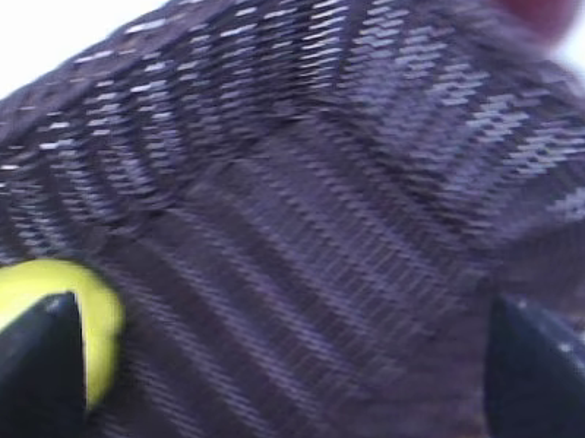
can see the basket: Yes
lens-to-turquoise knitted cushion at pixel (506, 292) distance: Not in the image
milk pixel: Milk not found
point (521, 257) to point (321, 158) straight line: 11.1 cm
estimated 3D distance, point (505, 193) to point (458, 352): 8.3 cm
